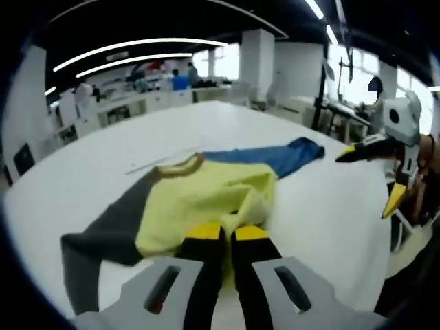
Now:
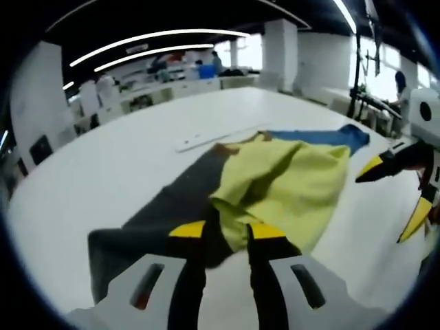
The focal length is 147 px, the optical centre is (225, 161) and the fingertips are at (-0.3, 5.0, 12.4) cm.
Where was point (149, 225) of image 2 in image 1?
[109, 232]
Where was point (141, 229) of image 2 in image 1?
[102, 234]
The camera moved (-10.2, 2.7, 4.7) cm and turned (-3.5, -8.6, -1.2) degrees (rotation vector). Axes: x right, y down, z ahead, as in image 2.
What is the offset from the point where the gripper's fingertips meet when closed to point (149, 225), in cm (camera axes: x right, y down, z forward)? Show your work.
Same point in image 1: (109, 232)
Lens distortion: too large to triangulate
Estimated depth ~ 15.2 cm
Right of the camera ~ -9.4 cm
Down from the camera ~ 8.0 cm
Offset = (right, down, depth) - fingertips = (-9.4, 8.0, 15.2) - (-0.3, 5.0, 12.4) = (-9.1, 3.0, 2.8) cm
Between the fingers? no
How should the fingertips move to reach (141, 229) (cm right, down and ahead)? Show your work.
Same point in image 1: (102, 234)
Lens distortion: too large to triangulate
Estimated depth ~ 14.1 cm
Right of the camera ~ -10.1 cm
Down from the camera ~ 8.2 cm
Offset = (right, down, depth) - fingertips = (-10.1, 8.2, 14.1) - (-0.3, 5.0, 12.4) = (-9.8, 3.2, 1.7) cm
Between the fingers? no
